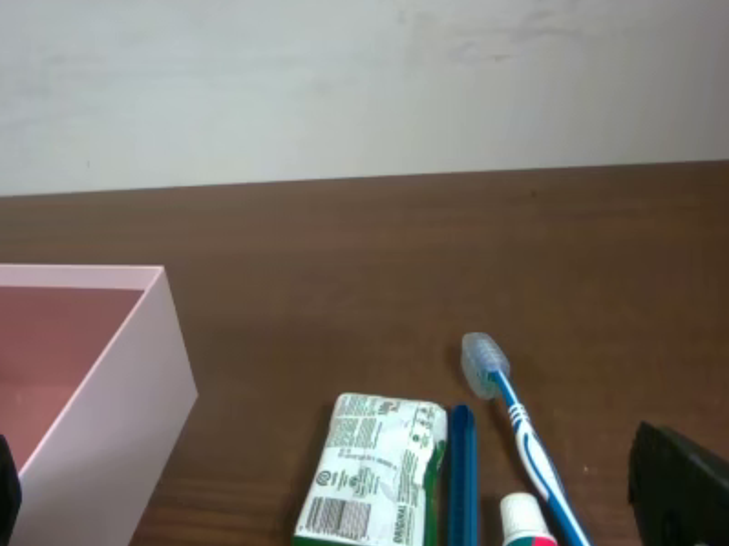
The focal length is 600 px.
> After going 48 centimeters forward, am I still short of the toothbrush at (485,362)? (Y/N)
N
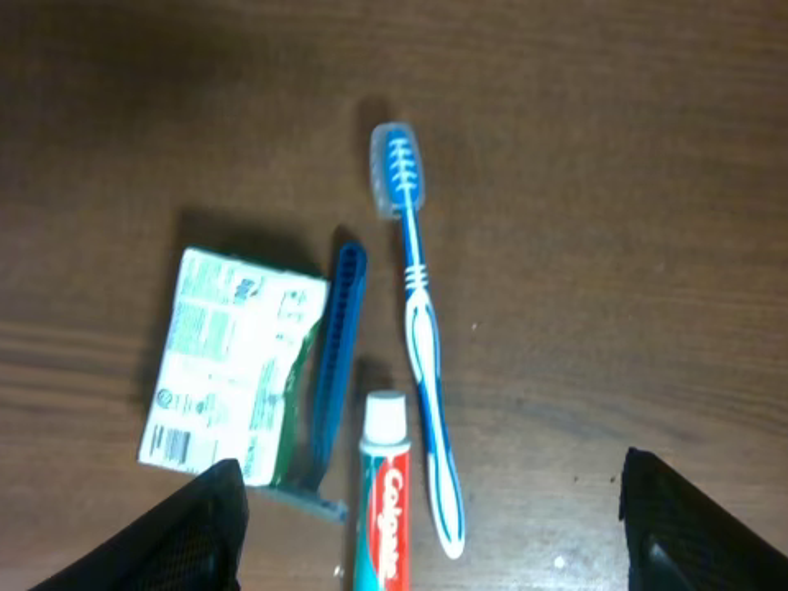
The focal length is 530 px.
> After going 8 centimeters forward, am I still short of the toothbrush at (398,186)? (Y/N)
Y
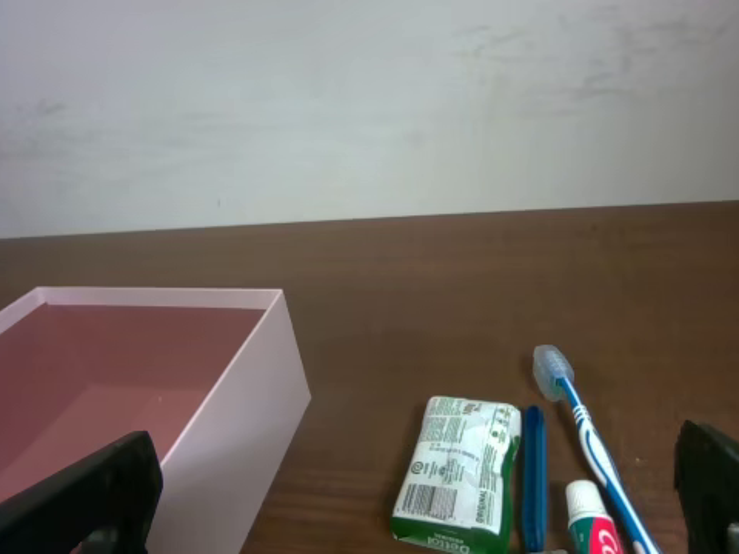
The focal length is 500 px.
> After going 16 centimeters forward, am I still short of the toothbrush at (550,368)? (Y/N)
Y
